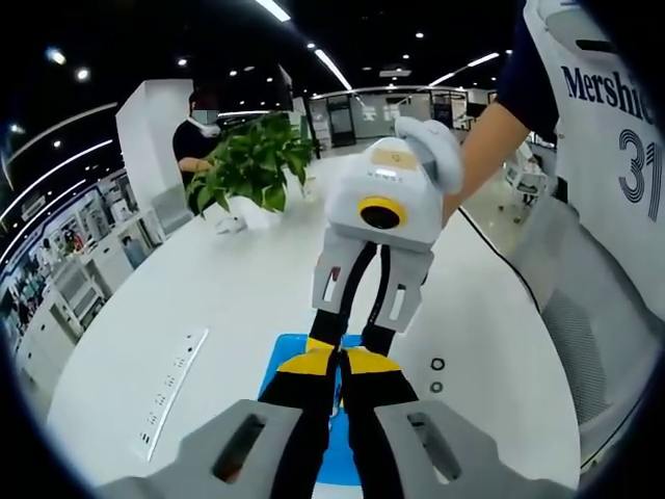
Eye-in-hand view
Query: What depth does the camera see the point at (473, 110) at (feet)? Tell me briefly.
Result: Looks like 11.5 ft.
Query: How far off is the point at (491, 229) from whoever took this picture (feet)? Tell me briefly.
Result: The depth is 6.0 ft.
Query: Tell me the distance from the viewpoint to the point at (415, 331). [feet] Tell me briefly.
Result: The camera is 0.9 ft from the point at (415, 331).
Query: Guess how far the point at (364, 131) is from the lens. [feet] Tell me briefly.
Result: 18.9 ft from the camera.
